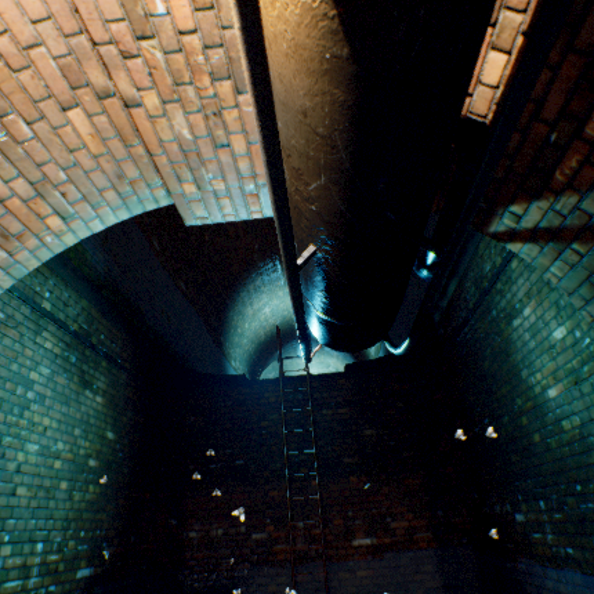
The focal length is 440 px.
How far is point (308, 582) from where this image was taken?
5.76 metres

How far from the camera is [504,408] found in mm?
4529

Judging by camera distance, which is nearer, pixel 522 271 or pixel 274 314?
pixel 522 271

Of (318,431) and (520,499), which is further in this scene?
(318,431)

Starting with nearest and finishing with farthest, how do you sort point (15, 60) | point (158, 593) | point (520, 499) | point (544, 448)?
1. point (15, 60)
2. point (544, 448)
3. point (520, 499)
4. point (158, 593)

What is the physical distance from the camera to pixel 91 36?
76.4 inches

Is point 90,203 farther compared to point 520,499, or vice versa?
point 520,499

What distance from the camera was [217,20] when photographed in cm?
192

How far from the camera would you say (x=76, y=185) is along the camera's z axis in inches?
104

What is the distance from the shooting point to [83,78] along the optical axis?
2184 mm

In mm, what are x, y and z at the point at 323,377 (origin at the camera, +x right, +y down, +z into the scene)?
(436, 1341, 7069)

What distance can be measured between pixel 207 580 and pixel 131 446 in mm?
2144

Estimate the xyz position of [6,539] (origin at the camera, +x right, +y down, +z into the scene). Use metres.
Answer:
(-2.39, 2.00, 3.49)

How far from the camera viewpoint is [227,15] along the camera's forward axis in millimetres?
1911

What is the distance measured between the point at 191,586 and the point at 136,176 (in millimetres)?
5670

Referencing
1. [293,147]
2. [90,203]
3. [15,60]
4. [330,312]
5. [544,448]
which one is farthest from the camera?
[544,448]

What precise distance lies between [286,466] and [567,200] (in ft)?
17.1

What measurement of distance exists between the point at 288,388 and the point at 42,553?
155 inches

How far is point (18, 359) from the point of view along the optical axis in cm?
398

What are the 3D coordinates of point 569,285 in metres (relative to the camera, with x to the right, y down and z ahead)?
(1.53, -0.05, 2.49)

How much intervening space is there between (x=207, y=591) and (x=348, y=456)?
269 cm

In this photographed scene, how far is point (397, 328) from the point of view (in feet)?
33.4

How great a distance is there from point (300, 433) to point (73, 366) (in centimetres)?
341
